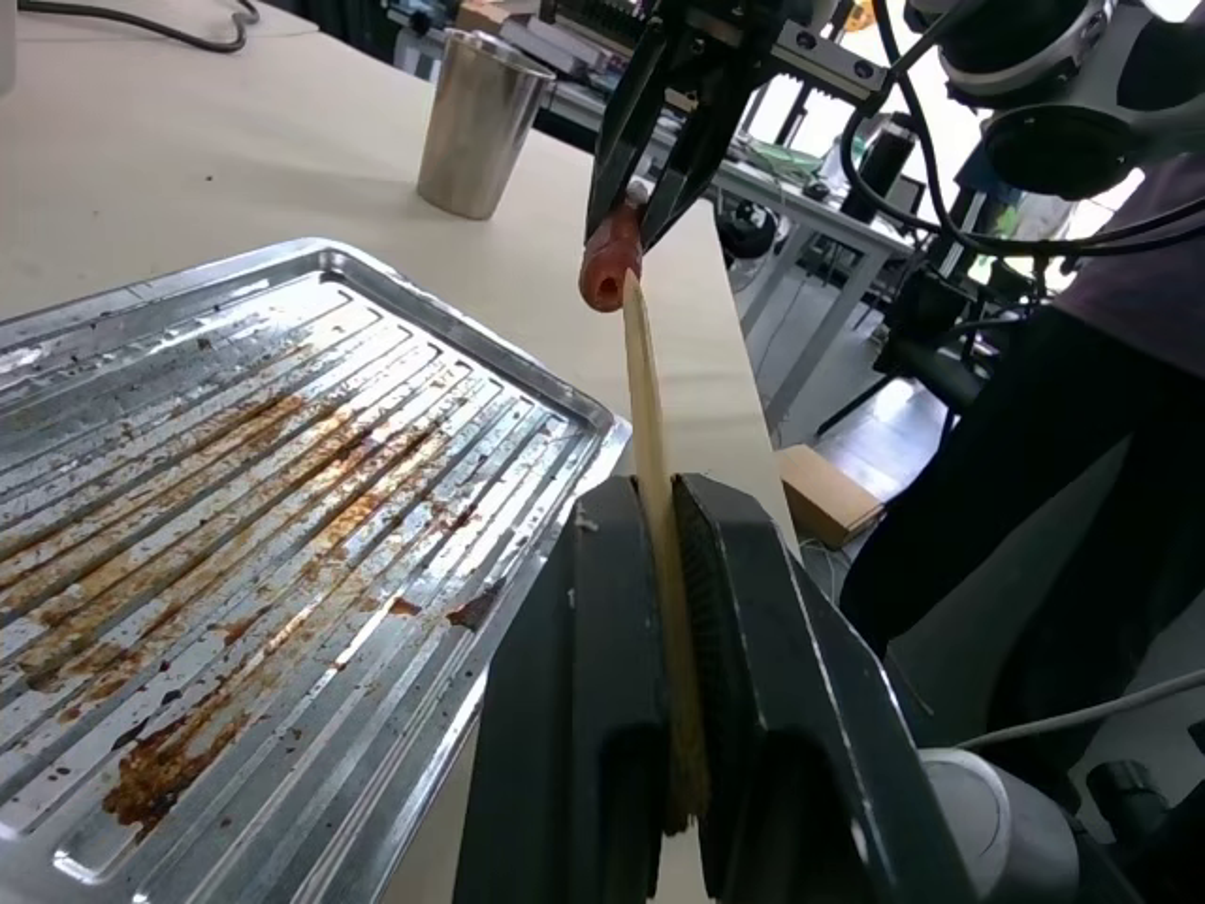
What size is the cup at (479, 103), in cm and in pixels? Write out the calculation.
Physical size ≈ 10.4 cm
Edge pixels: (434, 207), (506, 43)
Size in pixels = √((506 - 434)² + (207 - 43)²) = 179 px
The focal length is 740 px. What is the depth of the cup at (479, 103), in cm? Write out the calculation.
Distance from the camera = focal length × physical size / size in pixels = 740 × 10.4 / 179 = 43.0 cm
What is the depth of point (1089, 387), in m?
0.869
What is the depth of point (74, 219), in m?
0.270
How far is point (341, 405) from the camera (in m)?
0.236
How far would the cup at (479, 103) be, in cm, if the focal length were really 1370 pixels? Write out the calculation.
Distance from the camera = focal length × physical size / size in pixels = 1370 × 10.4 / 179 = 79.6 cm
